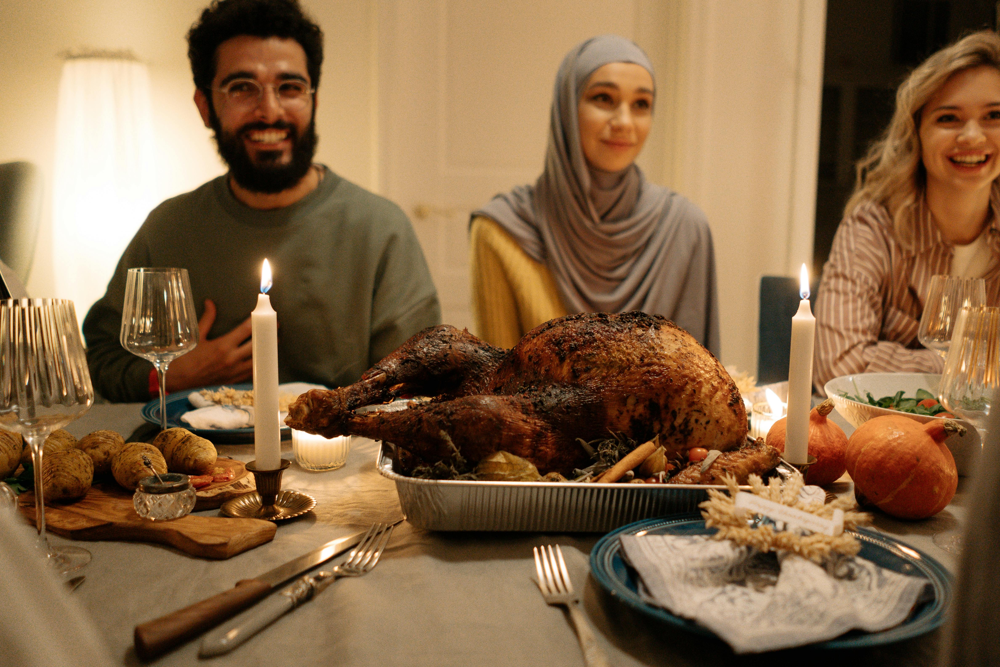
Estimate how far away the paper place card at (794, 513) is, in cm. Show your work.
Edges: (734, 504), (843, 524)
True size: about 10.1 cm
Apparent size = sqrt((843 - 734)^2 + (524 - 504)^2) = 111 px
Focal length: about 690 px
Distance = focal length * true size / apparent size = 690 * 10.1 / 111 = 62.8 cm
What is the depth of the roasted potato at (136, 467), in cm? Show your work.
Edges: (113, 476), (160, 452)
True size: about 6.7 cm
Apparent size = sqrt((160 - 113)^2 + (476 - 452)^2) = 53 px
Distance = focal length * true size / apparent size = 690 * 6.7 / 53 = 87.2 cm
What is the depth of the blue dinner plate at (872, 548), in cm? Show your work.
Edges: (591, 569), (951, 596)
True size: about 32.4 cm
Apparent size = sqrt((951 - 591)^2 + (596 - 569)^2) = 361 px
Distance = focal length * true size / apparent size = 690 * 32.4 / 361 = 61.9 cm
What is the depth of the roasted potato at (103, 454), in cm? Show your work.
Edges: (92, 462), (124, 439)
True size: about 5.1 cm
Apparent size = sqrt((124 - 92)^2 + (462 - 439)^2) = 39 px
Distance = focal length * true size / apparent size = 690 * 5.1 / 39 = 90.2 cm
